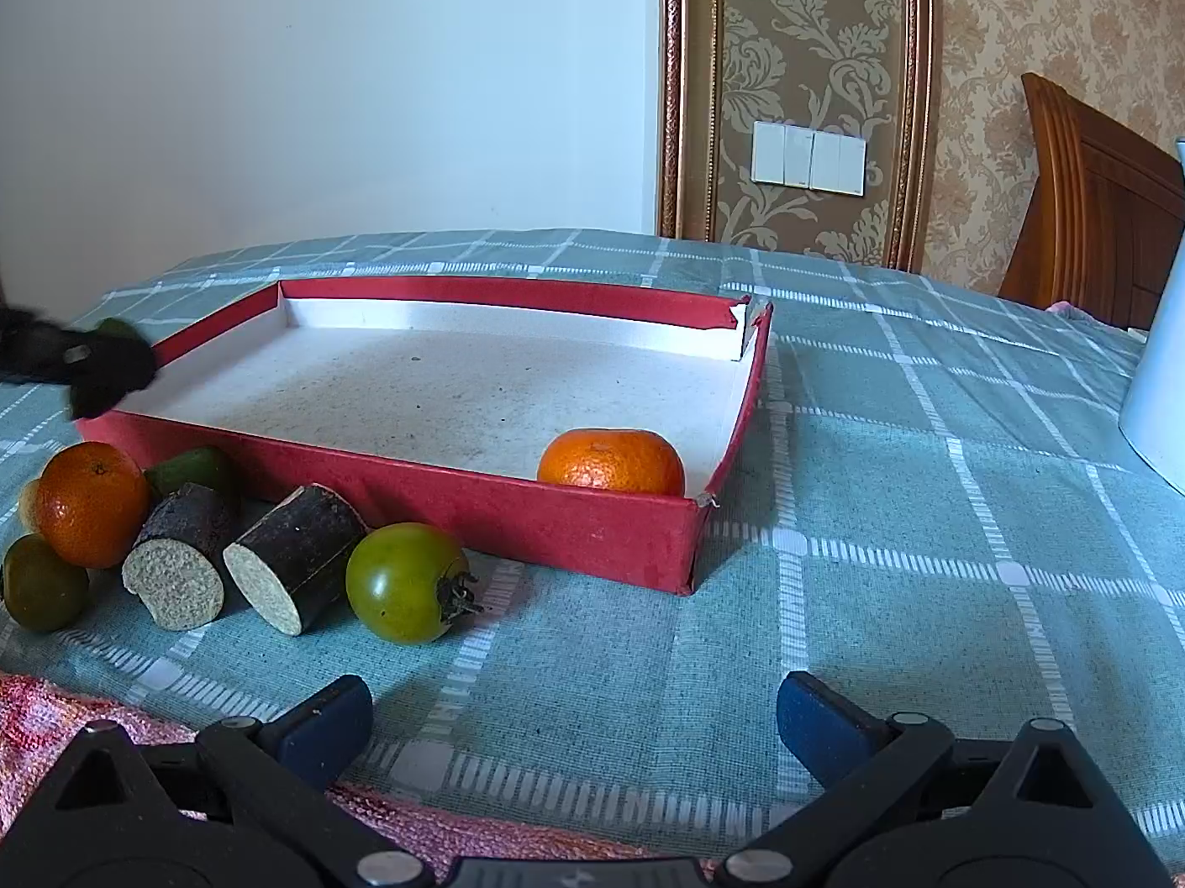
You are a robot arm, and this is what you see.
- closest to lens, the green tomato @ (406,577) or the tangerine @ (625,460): the green tomato
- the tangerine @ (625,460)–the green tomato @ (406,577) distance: 7.1 cm
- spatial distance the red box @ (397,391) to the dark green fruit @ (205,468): 11.7 cm
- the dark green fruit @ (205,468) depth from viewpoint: 19.8 cm
